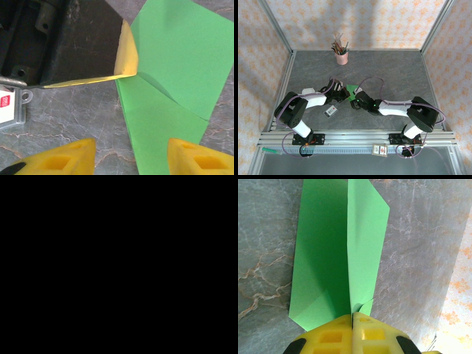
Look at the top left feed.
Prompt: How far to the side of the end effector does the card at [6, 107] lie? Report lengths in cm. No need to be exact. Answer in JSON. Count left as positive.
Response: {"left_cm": 13}

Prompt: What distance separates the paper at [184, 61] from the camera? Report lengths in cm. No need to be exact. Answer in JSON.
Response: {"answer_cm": 16}

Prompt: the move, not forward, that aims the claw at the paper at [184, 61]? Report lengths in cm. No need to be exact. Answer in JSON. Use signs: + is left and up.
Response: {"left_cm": -5, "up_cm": 2}

